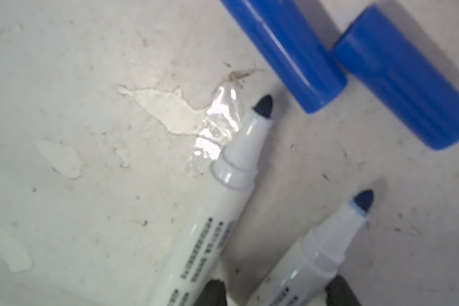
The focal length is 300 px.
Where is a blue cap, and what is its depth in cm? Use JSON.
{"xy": [257, 2], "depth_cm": 6.6}
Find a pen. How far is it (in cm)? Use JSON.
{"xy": [228, 187], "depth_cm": 7.8}
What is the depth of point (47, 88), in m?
0.09
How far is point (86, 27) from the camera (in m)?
0.09
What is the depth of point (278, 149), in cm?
8.7
